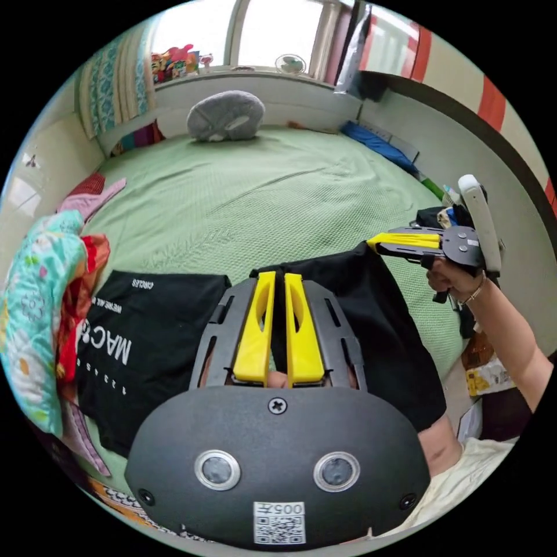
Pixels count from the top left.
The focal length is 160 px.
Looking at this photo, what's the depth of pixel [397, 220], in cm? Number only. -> 42.4
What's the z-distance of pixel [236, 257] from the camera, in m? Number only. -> 0.288
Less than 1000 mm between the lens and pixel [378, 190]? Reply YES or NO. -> YES.
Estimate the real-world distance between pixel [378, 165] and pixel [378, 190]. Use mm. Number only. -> 413
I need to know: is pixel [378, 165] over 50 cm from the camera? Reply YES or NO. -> YES.
